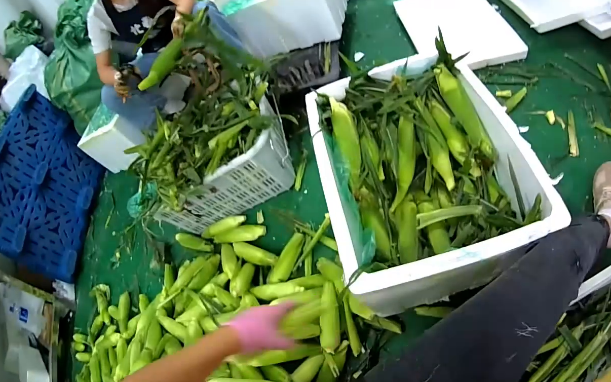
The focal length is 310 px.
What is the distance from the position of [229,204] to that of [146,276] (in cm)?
63.0

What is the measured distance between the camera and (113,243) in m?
1.574

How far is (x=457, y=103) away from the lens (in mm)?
712

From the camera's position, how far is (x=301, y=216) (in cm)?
107.7

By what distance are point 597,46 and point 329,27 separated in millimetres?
1271

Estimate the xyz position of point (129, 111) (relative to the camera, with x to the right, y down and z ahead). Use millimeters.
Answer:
(-798, -346, 1196)

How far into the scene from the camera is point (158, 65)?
2.660 feet

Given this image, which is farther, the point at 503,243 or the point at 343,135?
the point at 343,135

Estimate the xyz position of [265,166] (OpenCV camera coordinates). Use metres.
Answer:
(-0.127, -0.077, 0.992)

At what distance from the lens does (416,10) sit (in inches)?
47.74

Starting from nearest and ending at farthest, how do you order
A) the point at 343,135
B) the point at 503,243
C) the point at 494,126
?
the point at 503,243 < the point at 494,126 < the point at 343,135

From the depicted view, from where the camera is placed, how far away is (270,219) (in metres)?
1.131

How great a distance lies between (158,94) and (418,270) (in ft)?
4.280

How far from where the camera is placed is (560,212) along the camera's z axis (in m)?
0.435

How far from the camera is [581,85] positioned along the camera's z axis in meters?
0.807

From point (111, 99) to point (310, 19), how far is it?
3.032 feet

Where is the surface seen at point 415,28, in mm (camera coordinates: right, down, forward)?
(461, -719, 1172)

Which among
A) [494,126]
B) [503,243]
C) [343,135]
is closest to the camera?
[503,243]

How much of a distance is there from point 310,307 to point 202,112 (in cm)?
77.7

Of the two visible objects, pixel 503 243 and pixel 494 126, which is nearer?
pixel 503 243

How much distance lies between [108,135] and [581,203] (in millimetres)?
1827

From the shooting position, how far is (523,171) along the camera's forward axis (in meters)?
0.542
